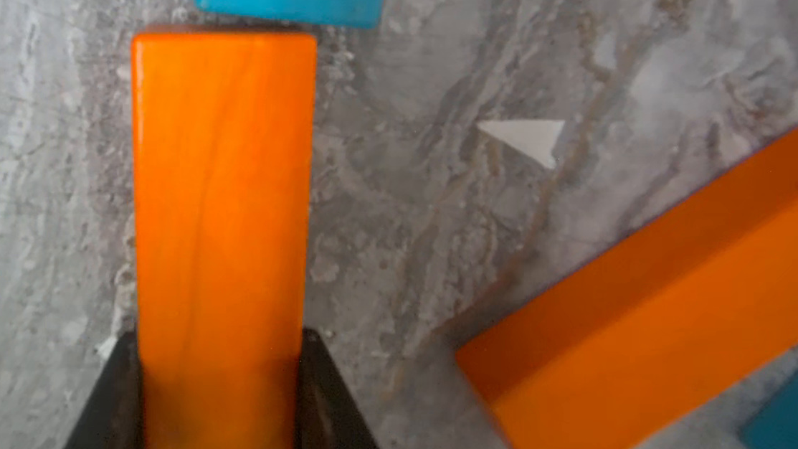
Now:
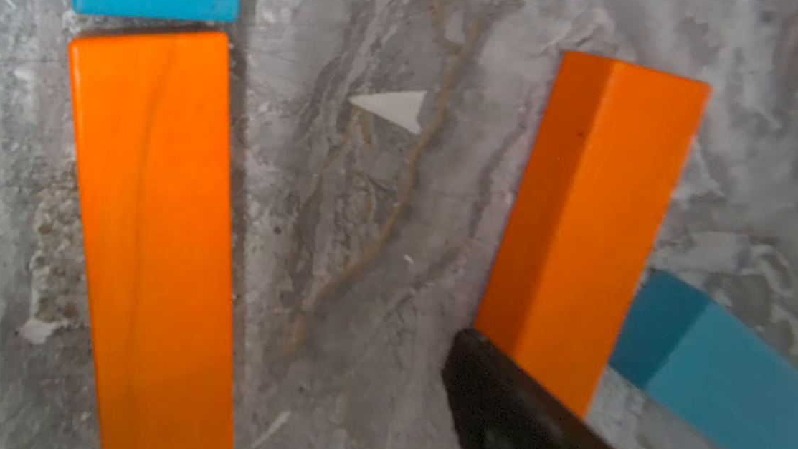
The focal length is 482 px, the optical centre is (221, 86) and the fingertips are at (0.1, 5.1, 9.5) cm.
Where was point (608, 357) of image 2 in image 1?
[743, 439]
